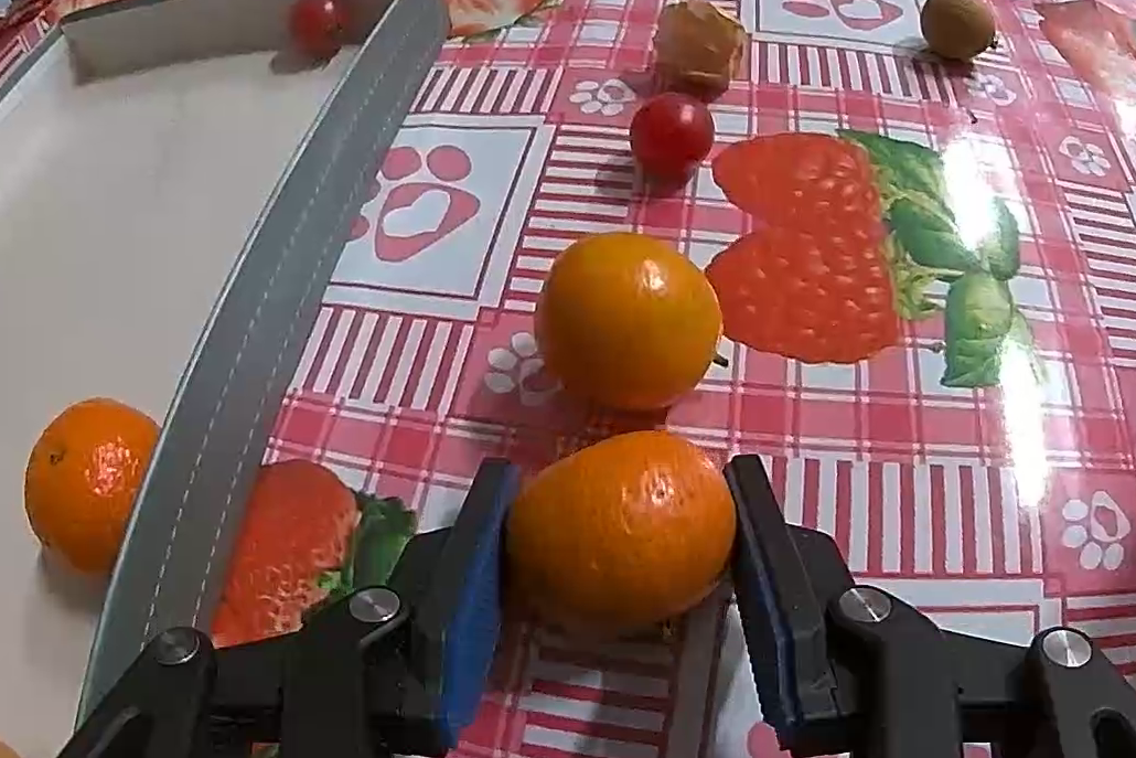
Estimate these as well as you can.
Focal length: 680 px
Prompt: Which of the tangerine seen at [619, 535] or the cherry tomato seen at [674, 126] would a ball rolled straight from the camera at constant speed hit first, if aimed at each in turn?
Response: the tangerine

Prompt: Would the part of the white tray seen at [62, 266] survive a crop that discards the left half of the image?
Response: no

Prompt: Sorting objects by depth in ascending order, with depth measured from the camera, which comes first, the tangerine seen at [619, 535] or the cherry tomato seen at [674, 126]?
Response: the tangerine

